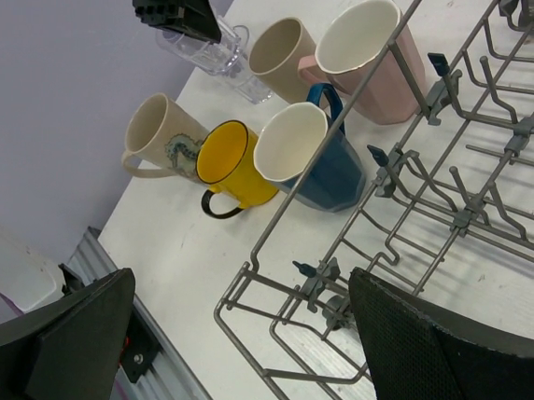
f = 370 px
Scanning this photo from bottom to top, which do you reach first, the pink cup at (348, 48) or the cream mug at (163, 136)?
[a] the cream mug [b] the pink cup
=> a
Pushing the cream mug at (163, 136) leftward: does that bring it nearer the image centre?
[a] no [b] yes
=> a
Would the pink cup at (348, 48) sit on the right once the photo is rotated through 180 degrees?
[a] yes [b] no
=> b
Viewing this photo on a small screen that starts at the top and scrolls down, which of the pink cup at (348, 48) or the cream mug at (163, 136) comes into view first?
[a] the cream mug [b] the pink cup
=> b
If only the left half of the picture were blacked out, would the cream mug at (163, 136) be mostly blacked out too?
[a] no [b] yes
=> b
